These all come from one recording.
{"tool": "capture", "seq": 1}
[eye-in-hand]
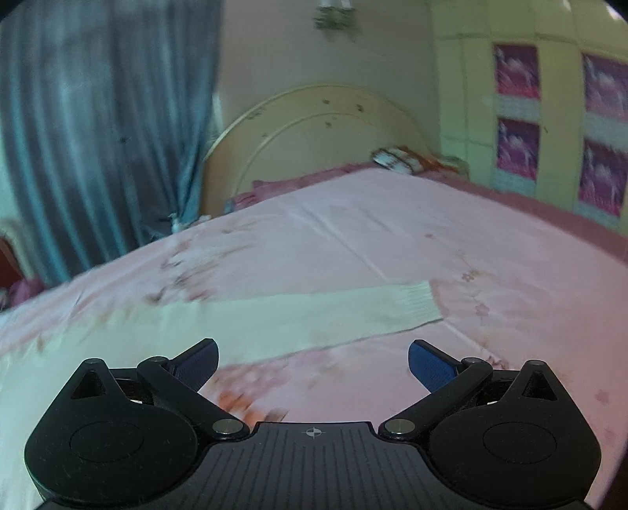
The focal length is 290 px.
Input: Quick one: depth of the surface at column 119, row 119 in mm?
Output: Roughly 1157 millimetres from the viewpoint.
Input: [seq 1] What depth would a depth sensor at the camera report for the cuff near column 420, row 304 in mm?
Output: It's roughly 339 millimetres from the lens.
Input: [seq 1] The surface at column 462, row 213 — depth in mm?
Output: The camera is 527 millimetres from the surface at column 462, row 213.
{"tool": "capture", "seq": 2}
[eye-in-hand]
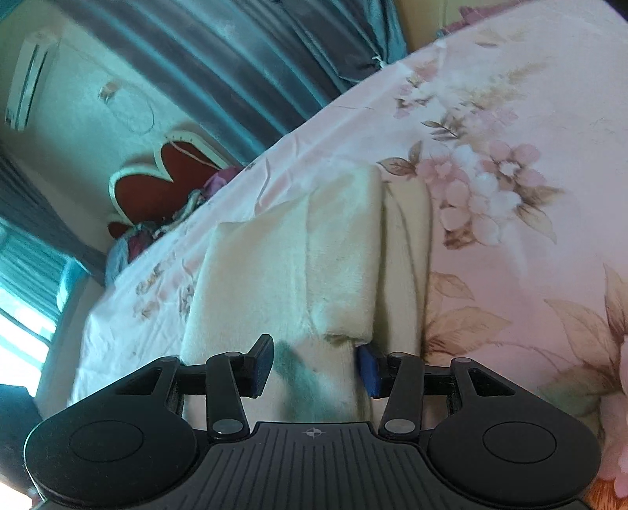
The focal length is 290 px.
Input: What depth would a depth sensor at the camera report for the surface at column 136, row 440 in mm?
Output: Roughly 46 millimetres.
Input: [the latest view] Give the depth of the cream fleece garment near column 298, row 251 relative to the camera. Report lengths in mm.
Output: 179 millimetres or so.
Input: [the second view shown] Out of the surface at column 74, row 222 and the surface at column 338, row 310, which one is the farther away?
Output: That's the surface at column 74, row 222.
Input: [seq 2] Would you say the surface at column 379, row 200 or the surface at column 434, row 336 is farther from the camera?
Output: That would be the surface at column 379, row 200.
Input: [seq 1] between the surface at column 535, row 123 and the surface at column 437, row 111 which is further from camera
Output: The surface at column 437, row 111, it's more distant.
